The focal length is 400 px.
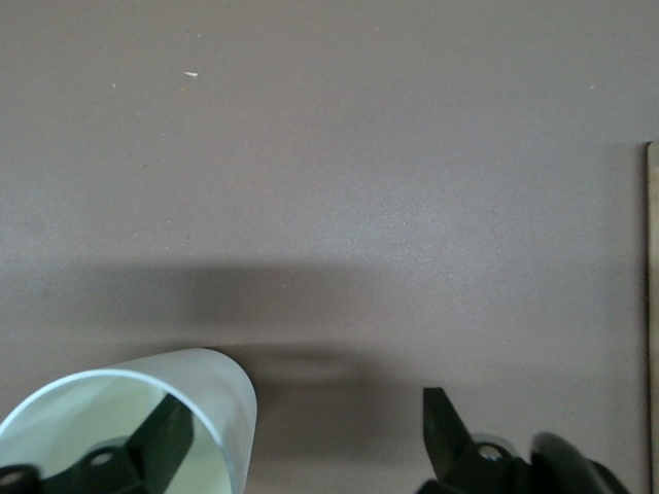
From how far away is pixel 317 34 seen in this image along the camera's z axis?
7.81 inches

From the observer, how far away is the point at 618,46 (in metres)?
0.198

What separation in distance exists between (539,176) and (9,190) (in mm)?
262

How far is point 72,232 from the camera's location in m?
0.194

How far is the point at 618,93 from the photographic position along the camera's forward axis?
7.76 inches

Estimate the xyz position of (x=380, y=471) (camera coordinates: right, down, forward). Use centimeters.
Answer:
(2.3, 10.7, 19.0)

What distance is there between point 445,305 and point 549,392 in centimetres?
6.6

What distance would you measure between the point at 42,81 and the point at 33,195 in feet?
0.187

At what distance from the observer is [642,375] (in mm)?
191

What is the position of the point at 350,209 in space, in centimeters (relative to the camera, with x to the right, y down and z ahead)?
(0.9, -1.9, 19.5)

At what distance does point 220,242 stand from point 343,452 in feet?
0.384

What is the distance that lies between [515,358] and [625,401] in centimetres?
5.7

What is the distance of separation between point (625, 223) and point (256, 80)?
0.196 meters

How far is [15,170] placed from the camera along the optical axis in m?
0.195

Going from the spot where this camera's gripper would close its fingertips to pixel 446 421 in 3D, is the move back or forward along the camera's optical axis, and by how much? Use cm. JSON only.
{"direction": "back", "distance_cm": 4.3}

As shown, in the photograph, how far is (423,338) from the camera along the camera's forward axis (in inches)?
7.57

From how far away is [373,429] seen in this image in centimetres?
19.1

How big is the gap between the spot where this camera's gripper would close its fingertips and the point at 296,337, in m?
0.034

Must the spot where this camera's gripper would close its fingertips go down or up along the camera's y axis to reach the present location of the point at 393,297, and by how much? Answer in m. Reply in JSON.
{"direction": "up", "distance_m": 0.036}

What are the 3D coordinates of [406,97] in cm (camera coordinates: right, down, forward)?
(3.7, -7.5, 19.7)

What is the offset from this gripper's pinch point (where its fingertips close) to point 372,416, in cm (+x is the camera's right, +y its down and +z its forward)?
(3.0, 2.1, 2.7)

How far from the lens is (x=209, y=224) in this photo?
0.194 meters
